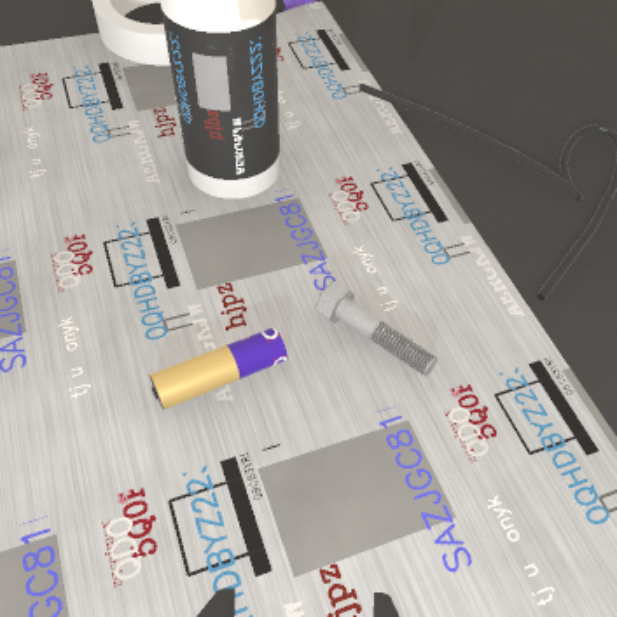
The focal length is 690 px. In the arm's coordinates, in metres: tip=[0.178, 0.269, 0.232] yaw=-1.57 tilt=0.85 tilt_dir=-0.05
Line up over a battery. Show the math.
Battery: pixel (217, 367)
Spot straight below the gripper: below the picture
Offset right in the picture ≈ -0.051 m
Offset up in the picture ≈ 0.145 m
Picture right, in the arm's axes = (cos(yaw), sin(yaw)) = (cos(-1.57), sin(-1.57)) = (0.001, -1.000)
Picture up, in the arm's axes = (-sin(yaw), cos(yaw)) = (1.000, 0.001)
Move = offset right × picture right + offset up × picture up = -0.051 × (0.001, -1.000) + 0.145 × (1.000, 0.001) = (0.145, 0.051) m
Target = tip + move = (0.178, 0.269) + (0.145, 0.051) = (0.323, 0.320) m
Length of the move = √(0.145² + 0.051²) = 0.154 m
Lined up before the move (within 0.02 m)? 0.154 ≥ 0.02, so no
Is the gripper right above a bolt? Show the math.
Bolt: pixel (371, 327)
Spot straight below the gripper: below the picture
Offset right in the picture ≈ 0.022 m
Offset up in the picture ≈ 0.178 m
Picture right, in the arm's axes = (cos(yaw), sin(yaw)) = (cos(-1.57), sin(-1.57)) = (0.001, -1.000)
Picture up, in the arm's axes = (-sin(yaw), cos(yaw)) = (1.000, 0.001)
Move = offset right × picture right + offset up × picture up = 0.022 × (0.001, -1.000) + 0.178 × (1.000, 0.001) = (0.178, -0.022) m
Target = tip + move = (0.178, 0.269) + (0.178, -0.022) = (0.356, 0.247) m
Length of the move = √(0.178² + (-0.022)²) = 0.179 m
Lined up (within 0.02 m)? 0.179 ≥ 0.02, so no
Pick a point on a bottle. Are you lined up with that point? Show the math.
Bottle: pixel (226, 91)
Spot straight below the gripper: below the picture
Offset right in the picture ≈ -0.061 m
Offset up in the picture ≈ 0.281 m
Picture right, in the arm's axes = (cos(yaw), sin(yaw)) = (cos(-1.57), sin(-1.57)) = (0.001, -1.000)
Picture up, in the arm's axes = (-sin(yaw), cos(yaw)) = (1.000, 0.001)
Move = offset right × picture right + offset up × picture up = -0.061 × (0.001, -1.000) + 0.281 × (1.000, 0.001) = (0.281, 0.061) m
Target = tip + move = (0.178, 0.269) + (0.281, 0.061) = (0.459, 0.330) m
Length of the move = √(0.281² + 0.061²) = 0.288 m
Lined up (within 0.02 m)? 0.288 ≥ 0.02, so no
